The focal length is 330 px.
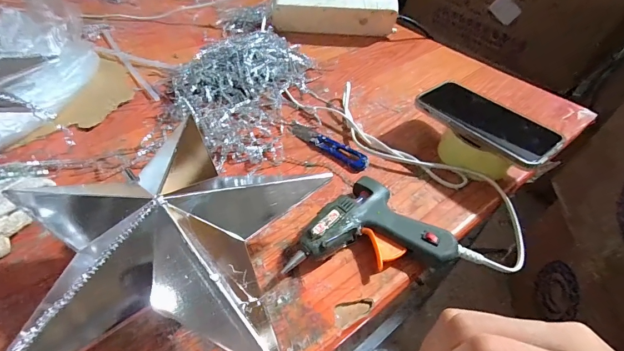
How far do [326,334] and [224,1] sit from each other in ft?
2.369

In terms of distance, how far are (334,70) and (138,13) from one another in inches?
17.84

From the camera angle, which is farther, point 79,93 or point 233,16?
point 233,16

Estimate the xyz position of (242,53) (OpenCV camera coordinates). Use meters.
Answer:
(-0.103, -0.180, 0.488)

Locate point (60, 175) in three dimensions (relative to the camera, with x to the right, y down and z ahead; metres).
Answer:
(-0.277, 0.000, 0.359)

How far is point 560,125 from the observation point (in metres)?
0.474

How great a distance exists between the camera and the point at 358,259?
0.312 meters

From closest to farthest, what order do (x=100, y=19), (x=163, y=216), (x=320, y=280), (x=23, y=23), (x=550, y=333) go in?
1. (x=550, y=333)
2. (x=163, y=216)
3. (x=320, y=280)
4. (x=23, y=23)
5. (x=100, y=19)

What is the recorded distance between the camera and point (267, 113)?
0.453m

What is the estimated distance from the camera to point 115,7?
2.256ft

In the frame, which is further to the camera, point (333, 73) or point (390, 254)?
point (333, 73)

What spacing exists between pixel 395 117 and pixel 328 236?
24.7 cm

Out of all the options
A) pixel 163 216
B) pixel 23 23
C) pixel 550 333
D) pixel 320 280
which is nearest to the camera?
pixel 550 333

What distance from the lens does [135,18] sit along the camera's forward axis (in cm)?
65.8

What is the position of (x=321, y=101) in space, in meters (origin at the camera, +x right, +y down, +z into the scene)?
(0.014, -0.109, 0.490)

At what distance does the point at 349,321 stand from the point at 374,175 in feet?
0.569

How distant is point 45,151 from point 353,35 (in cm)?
48.6

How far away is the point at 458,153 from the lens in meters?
0.394

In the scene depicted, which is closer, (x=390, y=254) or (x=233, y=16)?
(x=390, y=254)

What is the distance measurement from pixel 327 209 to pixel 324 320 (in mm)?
99

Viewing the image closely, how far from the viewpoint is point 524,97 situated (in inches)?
20.28

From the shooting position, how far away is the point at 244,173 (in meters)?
0.387

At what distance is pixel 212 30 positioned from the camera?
645mm
